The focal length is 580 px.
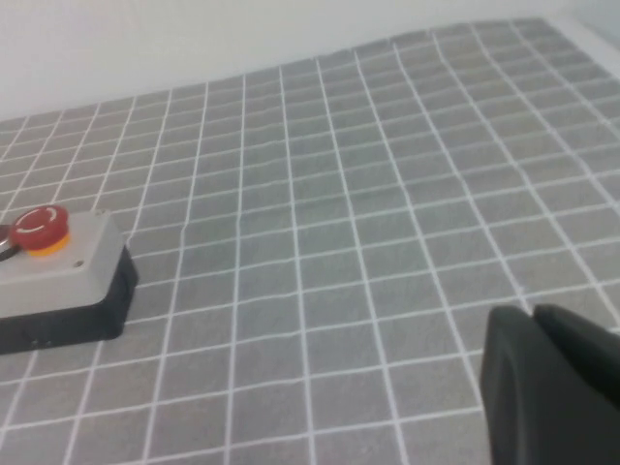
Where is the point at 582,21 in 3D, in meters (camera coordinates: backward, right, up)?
(-0.706, 0.336, 0.261)

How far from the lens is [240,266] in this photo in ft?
1.49

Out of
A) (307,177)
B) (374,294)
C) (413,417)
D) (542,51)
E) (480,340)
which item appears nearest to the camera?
(413,417)

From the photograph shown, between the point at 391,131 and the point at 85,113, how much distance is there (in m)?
0.41

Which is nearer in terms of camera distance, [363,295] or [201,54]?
[363,295]

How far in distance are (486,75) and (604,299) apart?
343 millimetres

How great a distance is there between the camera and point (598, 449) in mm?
73

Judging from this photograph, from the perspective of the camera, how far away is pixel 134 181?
23.32 inches

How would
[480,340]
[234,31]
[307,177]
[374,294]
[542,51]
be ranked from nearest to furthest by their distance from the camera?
[480,340] < [374,294] < [307,177] < [542,51] < [234,31]

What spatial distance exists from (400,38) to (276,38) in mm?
161

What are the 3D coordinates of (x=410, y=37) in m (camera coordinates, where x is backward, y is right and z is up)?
(-0.758, 0.139, 0.260)

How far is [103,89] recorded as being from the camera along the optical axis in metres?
0.76

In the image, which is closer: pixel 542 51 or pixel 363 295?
pixel 363 295

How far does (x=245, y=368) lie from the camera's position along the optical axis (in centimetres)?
37.3

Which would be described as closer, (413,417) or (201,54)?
(413,417)

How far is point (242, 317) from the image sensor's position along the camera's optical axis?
1.347ft

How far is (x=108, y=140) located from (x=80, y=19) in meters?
0.15

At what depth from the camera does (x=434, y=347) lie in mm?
360

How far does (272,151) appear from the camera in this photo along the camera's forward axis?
0.59 meters

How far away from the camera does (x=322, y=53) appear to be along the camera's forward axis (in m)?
0.76

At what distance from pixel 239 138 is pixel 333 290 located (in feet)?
0.89

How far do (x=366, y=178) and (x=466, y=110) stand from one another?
0.14 metres

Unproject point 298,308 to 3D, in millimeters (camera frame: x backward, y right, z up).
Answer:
(-407, -2, -49)
